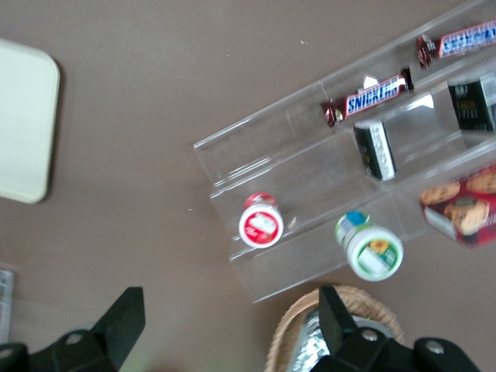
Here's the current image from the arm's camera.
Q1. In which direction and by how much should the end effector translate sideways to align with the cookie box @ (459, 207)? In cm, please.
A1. 23.5 cm right, roughly.

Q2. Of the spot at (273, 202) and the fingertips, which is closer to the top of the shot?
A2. The spot at (273, 202) is nearer the top of the shot than the fingertips.

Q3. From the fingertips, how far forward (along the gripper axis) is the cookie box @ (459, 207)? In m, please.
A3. Around 0.172 m to go.

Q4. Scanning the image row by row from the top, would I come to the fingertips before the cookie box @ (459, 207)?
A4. No.

